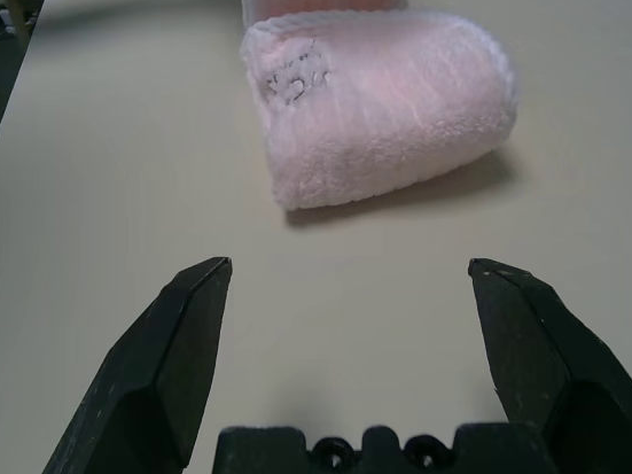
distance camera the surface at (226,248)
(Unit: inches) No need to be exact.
About 8in.
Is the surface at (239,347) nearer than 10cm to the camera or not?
No.
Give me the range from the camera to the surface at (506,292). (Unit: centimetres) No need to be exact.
About 10cm.
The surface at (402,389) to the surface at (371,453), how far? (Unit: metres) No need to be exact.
About 0.11m.
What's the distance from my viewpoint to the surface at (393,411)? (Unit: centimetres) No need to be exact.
About 16cm.
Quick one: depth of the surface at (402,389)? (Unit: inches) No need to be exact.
About 7in.
